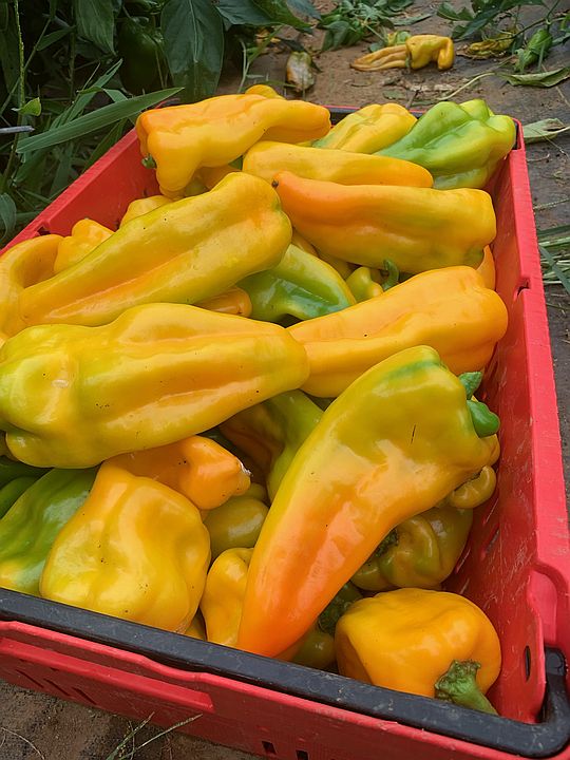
- If you stretched a string from the pepper stem @ (x=462, y=686) straight to the green pepper @ (x=457, y=144), how long would it be?
- 44.1 cm.
- Would a 20 cm slot accommodate the green pepper @ (x=457, y=144) widthwise? True or false?
- True.
- Could you check which is nearer to the camera, the pepper stem @ (x=462, y=686) or the green pepper @ (x=457, y=144)?
- The pepper stem.
